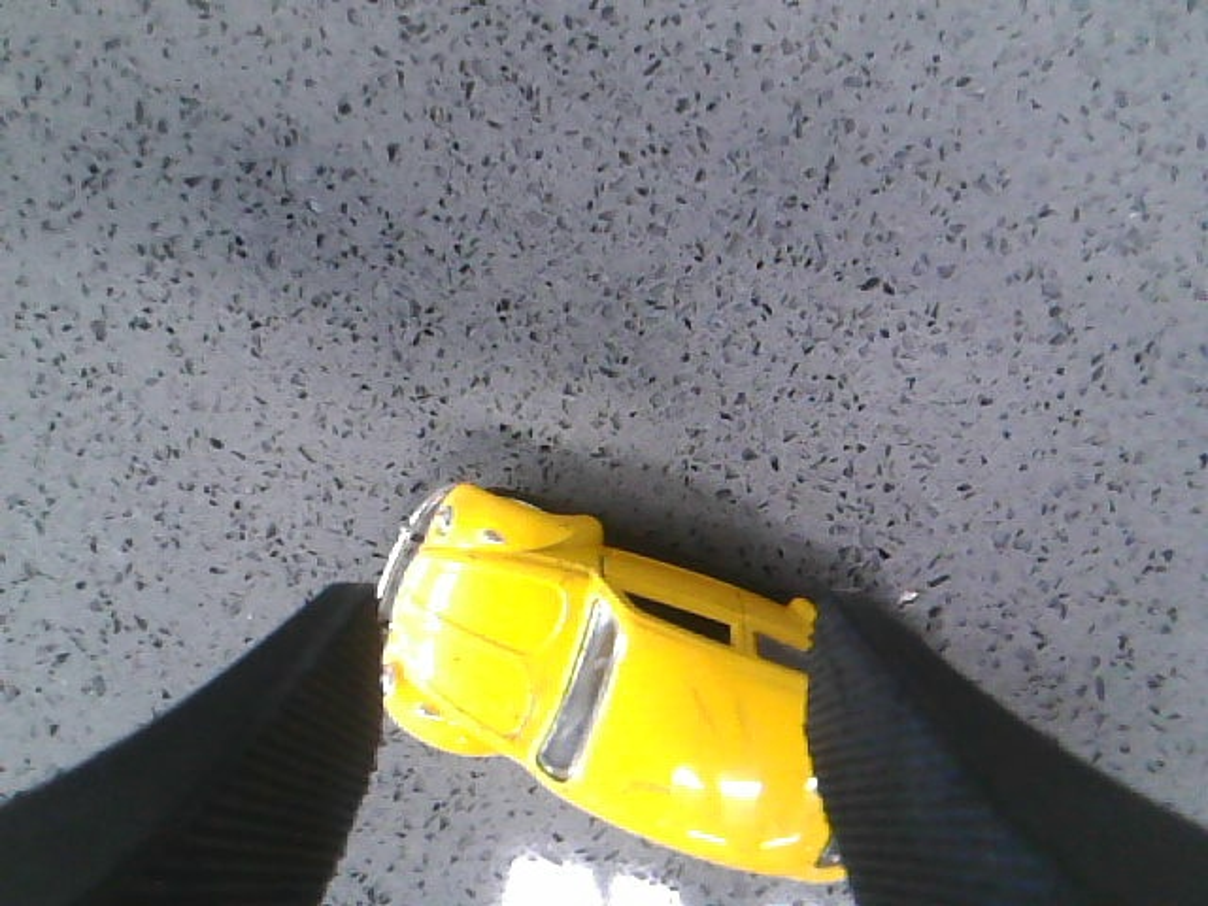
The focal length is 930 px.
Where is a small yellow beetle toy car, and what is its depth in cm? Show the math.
Location: (638, 680)
Opposite edges: (581, 806), (674, 567)
Size in the image = sqrt((674 - 581)**2 + (806 - 567)**2) = 256 px
Physical size ~ 4.4 cm
Depth = focal length * physical size / size in the image = 930 * 4.4 / 256 = 16.0 cm
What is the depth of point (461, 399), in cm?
19.4
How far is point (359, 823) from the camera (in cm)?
19.8
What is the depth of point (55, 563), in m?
0.196
